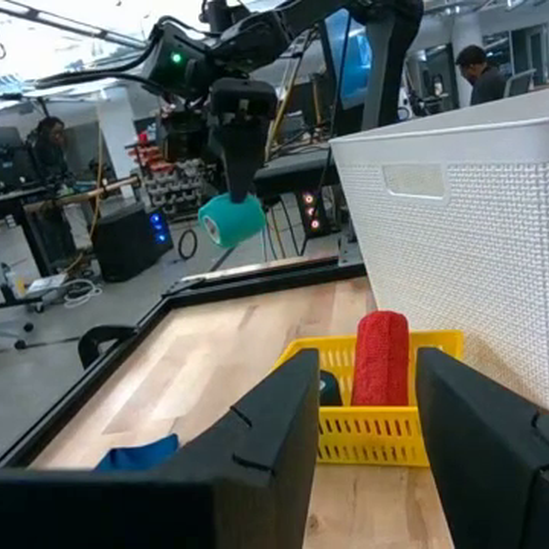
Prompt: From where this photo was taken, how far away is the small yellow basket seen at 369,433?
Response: Approximately 34.5 centimeters.

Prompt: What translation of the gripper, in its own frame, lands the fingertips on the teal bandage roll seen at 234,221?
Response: 10.1 centimeters to the left; 5.7 centimeters down; 37.9 centimeters forward.

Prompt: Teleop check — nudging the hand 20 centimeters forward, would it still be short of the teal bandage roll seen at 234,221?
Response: Yes.

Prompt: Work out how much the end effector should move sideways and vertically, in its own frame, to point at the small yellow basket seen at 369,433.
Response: 2.1 centimeters to the right; 16.3 centimeters down.

